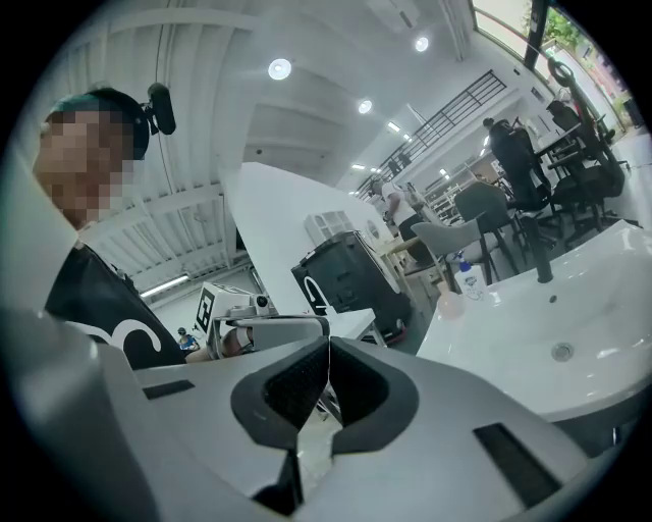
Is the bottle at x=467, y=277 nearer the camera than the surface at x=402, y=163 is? Yep
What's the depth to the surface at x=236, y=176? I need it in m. About 1.488 m
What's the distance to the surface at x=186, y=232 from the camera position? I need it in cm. About 204.7 cm
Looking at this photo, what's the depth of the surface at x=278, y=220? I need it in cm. About 252.5 cm
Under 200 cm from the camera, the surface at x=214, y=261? Nope
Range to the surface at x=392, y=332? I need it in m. About 1.152 m
